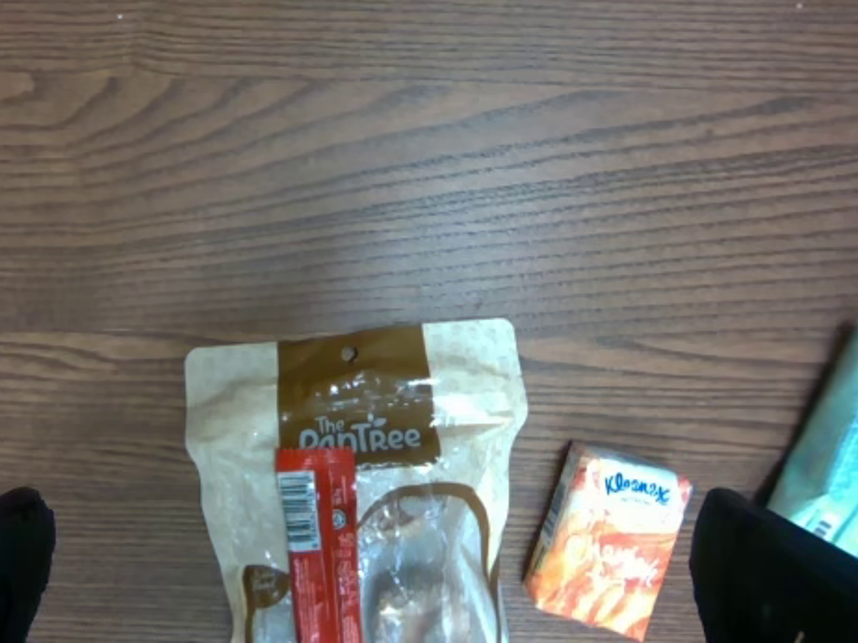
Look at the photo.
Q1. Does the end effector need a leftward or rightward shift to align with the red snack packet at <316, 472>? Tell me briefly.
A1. Left!

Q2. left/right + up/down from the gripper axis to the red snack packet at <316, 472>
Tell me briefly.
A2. You'd move 1.9 centimetres left and 10.0 centimetres down.

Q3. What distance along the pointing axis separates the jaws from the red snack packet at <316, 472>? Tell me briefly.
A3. 12.7 centimetres ahead.

